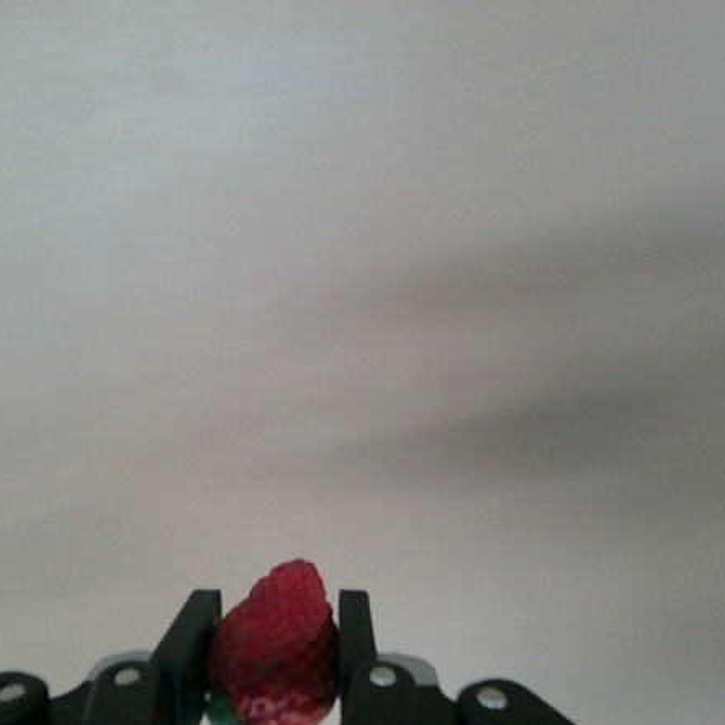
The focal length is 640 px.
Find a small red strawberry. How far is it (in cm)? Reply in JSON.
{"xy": [275, 645], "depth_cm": 13.3}
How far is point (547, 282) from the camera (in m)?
0.294
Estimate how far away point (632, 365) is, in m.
0.303
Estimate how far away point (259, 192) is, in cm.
29.1
